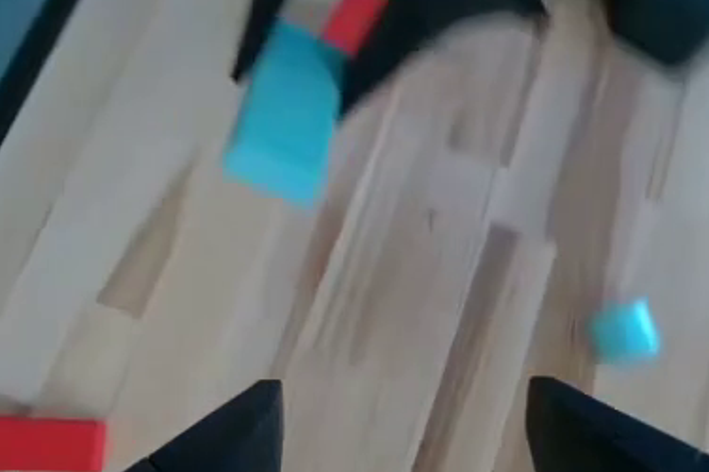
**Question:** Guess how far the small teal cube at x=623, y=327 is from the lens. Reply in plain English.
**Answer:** The small teal cube at x=623, y=327 lies at roughly 14.2 inches from the camera.

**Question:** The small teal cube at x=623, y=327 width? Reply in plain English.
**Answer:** To fit around the small teal cube at x=623, y=327, the fingers should spread 1.4 inches.

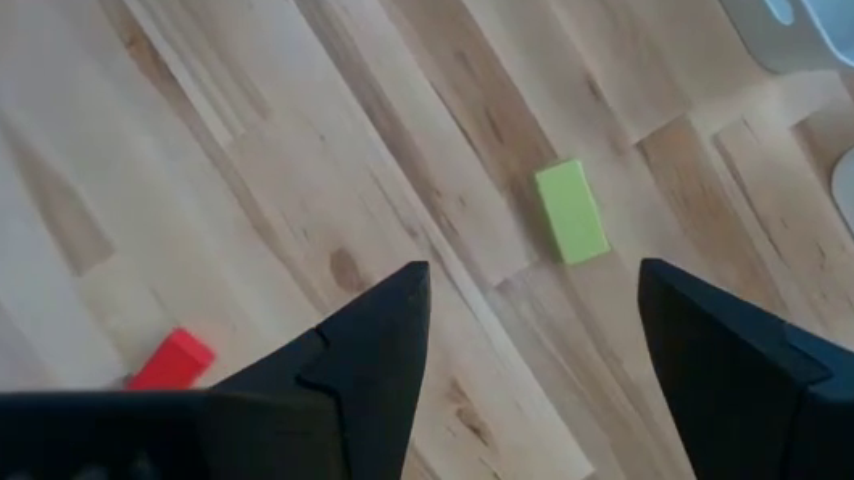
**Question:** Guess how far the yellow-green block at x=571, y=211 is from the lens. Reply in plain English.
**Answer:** The yellow-green block at x=571, y=211 lies at roughly 12.6 inches from the camera.

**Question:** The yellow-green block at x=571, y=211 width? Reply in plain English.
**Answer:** To fit around the yellow-green block at x=571, y=211, the fingers should spread 1.2 inches.

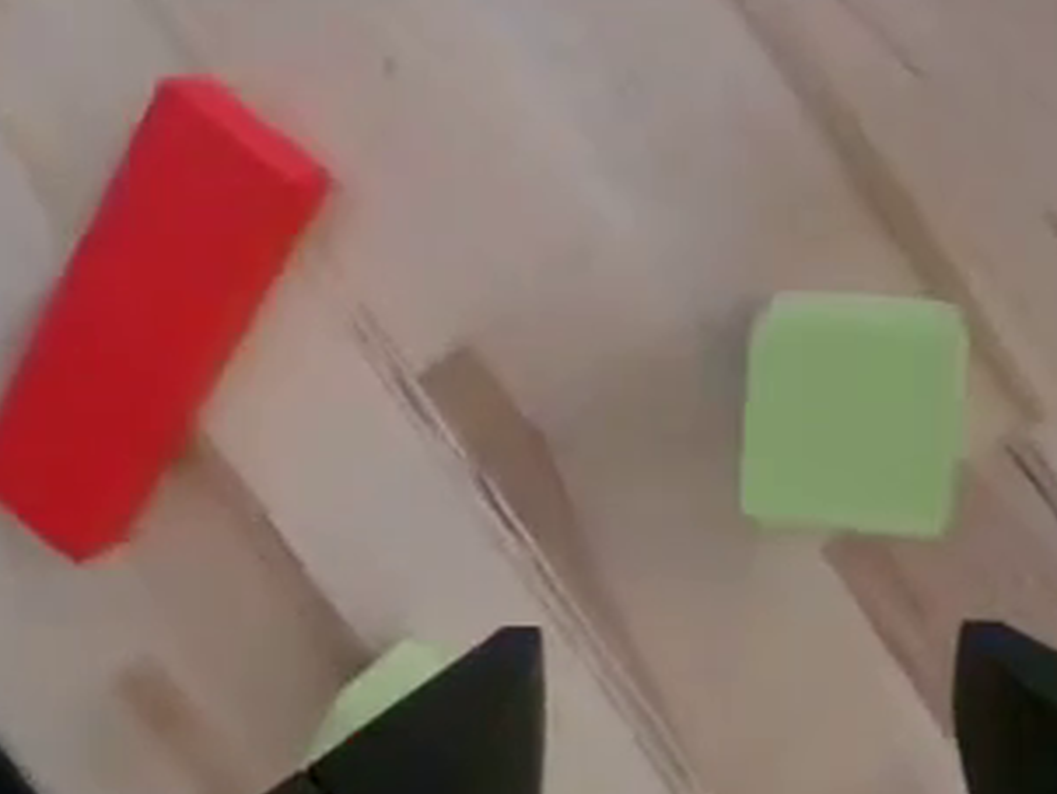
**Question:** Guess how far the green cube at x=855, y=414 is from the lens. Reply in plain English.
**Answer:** The green cube at x=855, y=414 lies at roughly 6.1 inches from the camera.

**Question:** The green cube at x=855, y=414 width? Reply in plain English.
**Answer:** To fit around the green cube at x=855, y=414, the fingers should spread 1.2 inches.

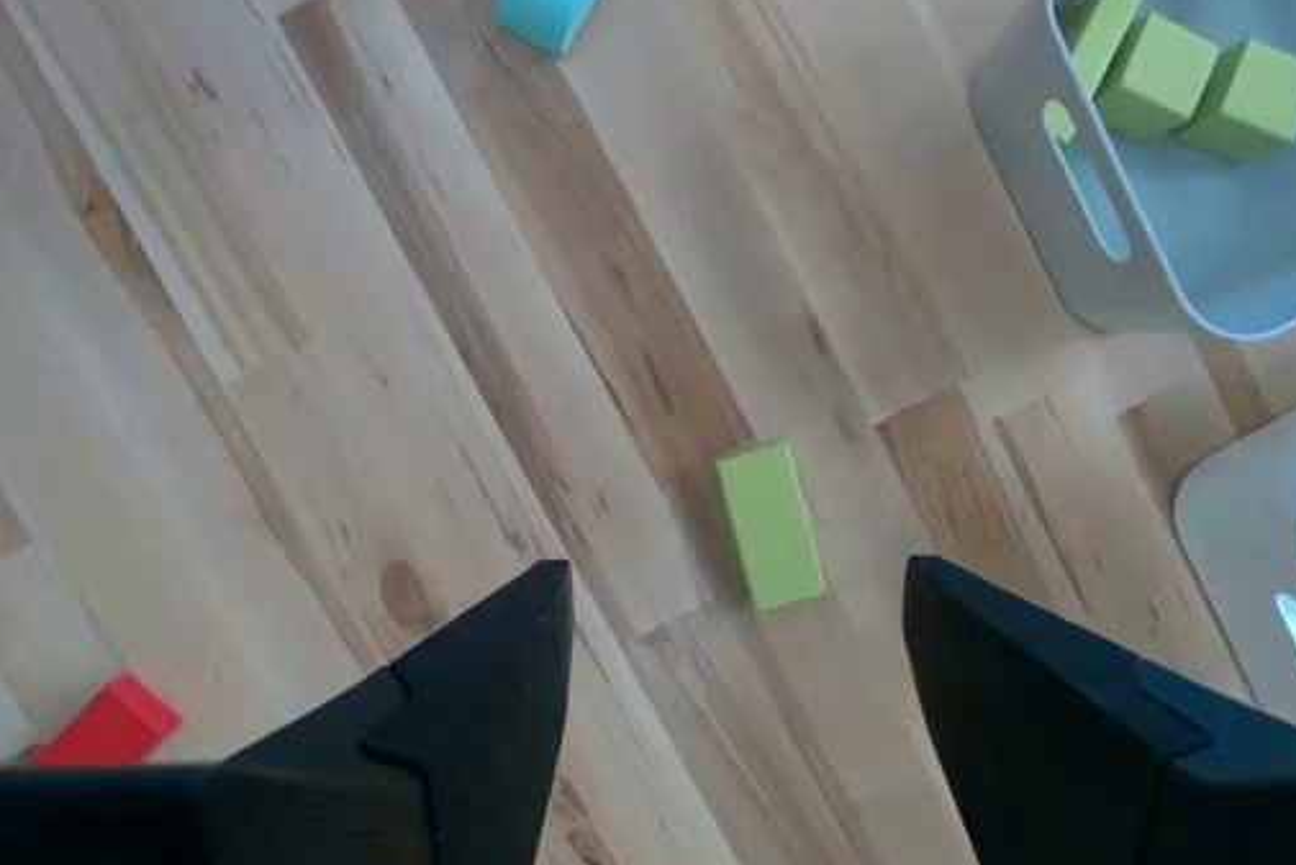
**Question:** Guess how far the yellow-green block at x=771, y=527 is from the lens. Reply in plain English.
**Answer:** The yellow-green block at x=771, y=527 lies at roughly 12.7 inches from the camera.

